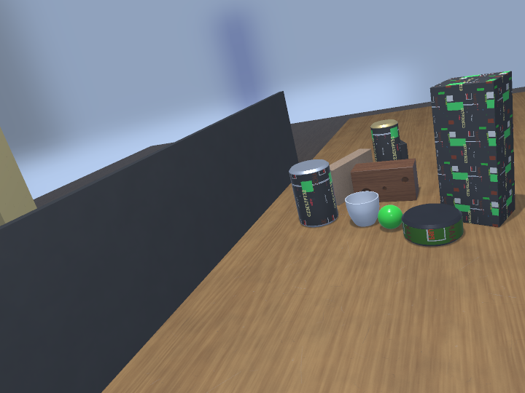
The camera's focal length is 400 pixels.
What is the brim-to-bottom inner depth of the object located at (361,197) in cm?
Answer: 4.1 cm
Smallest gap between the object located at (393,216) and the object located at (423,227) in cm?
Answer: 0.7 cm
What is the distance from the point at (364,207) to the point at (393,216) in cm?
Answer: 4.9 cm
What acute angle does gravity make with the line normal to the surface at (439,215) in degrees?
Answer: 0°
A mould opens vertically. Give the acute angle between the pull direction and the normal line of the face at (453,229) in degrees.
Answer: 90°
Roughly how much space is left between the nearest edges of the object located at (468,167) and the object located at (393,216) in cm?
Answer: 6.0 cm
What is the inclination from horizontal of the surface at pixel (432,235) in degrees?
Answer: 90°
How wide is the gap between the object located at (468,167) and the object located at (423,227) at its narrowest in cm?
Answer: 0.8 cm
